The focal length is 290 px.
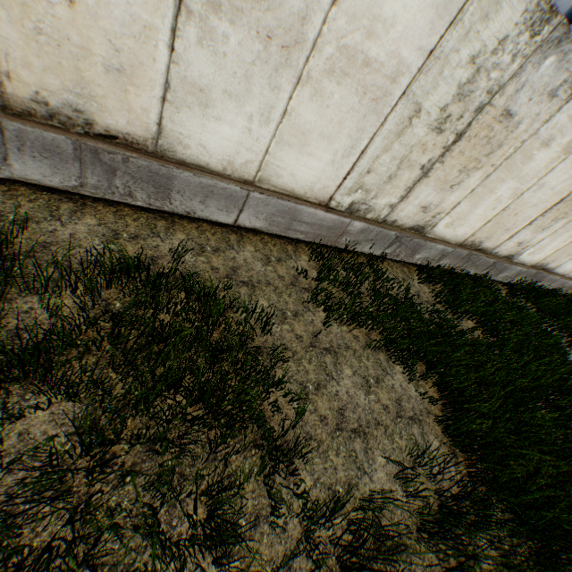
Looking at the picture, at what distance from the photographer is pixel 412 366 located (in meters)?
4.32

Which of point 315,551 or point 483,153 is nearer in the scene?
point 315,551

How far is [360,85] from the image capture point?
10.2 feet

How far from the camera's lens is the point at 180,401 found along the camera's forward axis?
2.34m

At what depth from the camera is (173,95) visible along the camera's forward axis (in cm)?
277

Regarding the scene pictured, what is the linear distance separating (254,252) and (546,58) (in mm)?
4281

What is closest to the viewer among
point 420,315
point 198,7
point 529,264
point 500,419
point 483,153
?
point 198,7

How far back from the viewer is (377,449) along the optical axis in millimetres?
3219

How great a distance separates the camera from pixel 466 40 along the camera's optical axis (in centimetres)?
302

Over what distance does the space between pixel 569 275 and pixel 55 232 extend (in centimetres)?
1348

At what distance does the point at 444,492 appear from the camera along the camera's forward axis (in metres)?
3.12

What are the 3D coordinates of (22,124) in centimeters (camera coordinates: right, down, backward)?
(-243, -149, -264)

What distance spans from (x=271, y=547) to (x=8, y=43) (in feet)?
14.6

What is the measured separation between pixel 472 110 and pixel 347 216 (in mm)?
2052

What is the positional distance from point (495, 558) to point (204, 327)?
380cm

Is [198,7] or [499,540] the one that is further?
[499,540]

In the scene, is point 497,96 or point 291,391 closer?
point 291,391

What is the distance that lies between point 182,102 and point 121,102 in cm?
55

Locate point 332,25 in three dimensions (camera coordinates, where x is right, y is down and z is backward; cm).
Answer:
(42, -240, -264)

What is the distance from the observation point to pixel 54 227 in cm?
305

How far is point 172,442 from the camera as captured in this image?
2.05 meters

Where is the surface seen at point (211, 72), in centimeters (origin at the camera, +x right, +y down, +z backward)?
(-71, -201, -270)

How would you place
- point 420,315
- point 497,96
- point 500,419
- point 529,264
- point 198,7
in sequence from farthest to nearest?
point 529,264 > point 420,315 > point 500,419 > point 497,96 > point 198,7
